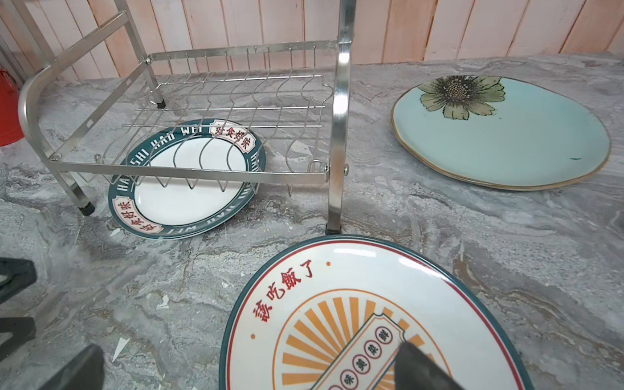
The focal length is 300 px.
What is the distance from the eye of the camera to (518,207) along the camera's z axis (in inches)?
13.46

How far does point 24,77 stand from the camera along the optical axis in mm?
609

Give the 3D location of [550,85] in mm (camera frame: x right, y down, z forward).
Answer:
(310, -140, 481)

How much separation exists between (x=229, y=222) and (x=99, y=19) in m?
0.542

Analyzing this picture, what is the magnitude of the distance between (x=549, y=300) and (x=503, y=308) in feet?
0.115

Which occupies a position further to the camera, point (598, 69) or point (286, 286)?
point (598, 69)

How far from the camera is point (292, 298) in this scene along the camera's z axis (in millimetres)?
264

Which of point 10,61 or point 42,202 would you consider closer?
point 42,202

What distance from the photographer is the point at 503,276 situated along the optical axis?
29.3 cm

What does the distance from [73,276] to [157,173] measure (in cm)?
14.8

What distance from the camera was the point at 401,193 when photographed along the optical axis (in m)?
0.353

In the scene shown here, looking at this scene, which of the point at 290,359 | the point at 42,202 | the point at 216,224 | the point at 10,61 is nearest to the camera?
the point at 290,359

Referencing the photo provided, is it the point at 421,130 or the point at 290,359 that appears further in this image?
the point at 421,130

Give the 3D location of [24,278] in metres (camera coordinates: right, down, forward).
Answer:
(-0.194, 0.054, 0.167)

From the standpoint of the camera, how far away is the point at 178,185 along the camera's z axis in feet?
1.175

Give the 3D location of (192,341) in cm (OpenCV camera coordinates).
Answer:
(-10.4, 11.9, 24.3)

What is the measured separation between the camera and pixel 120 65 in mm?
590

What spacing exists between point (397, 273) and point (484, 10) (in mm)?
446

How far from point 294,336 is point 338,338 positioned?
0.034m

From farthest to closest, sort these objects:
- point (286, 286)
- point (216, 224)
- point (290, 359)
point (216, 224) > point (286, 286) > point (290, 359)

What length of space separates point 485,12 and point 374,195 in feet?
1.190

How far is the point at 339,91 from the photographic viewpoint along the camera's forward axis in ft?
0.763

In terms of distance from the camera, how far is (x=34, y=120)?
0.257 meters
